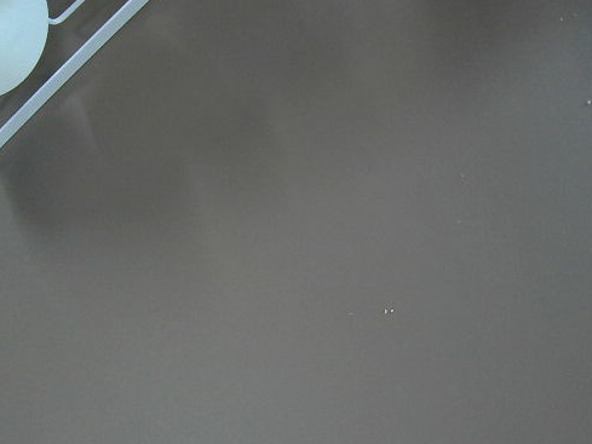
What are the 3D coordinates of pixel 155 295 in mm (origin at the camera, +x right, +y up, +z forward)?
(-93, -49, 371)

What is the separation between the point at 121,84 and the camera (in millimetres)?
372

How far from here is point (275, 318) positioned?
0.363 meters

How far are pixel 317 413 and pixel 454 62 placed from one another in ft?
0.781

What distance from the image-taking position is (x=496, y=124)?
349 millimetres

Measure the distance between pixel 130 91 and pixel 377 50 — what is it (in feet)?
0.528

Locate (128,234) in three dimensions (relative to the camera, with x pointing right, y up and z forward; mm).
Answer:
(-110, -8, 372)

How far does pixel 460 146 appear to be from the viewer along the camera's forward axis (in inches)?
13.83

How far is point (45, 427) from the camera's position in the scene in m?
0.379

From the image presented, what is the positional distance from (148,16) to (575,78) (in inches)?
10.63

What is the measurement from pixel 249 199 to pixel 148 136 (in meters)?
0.078

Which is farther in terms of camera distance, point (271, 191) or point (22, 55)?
point (271, 191)

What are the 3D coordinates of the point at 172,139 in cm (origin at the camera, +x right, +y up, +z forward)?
(-8.0, 5.3, 36.9)

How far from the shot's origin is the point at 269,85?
36.2 cm

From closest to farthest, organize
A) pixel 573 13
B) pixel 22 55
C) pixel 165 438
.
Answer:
pixel 22 55, pixel 573 13, pixel 165 438

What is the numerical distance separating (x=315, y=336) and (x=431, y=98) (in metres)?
0.167

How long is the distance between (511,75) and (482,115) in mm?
29

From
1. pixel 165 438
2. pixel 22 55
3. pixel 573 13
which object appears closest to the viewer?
pixel 22 55

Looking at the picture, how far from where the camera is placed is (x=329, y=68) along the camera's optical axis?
0.359 metres

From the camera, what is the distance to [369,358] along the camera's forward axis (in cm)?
35.7

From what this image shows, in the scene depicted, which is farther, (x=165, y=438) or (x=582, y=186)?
(x=165, y=438)

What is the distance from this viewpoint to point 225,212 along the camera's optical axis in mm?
366
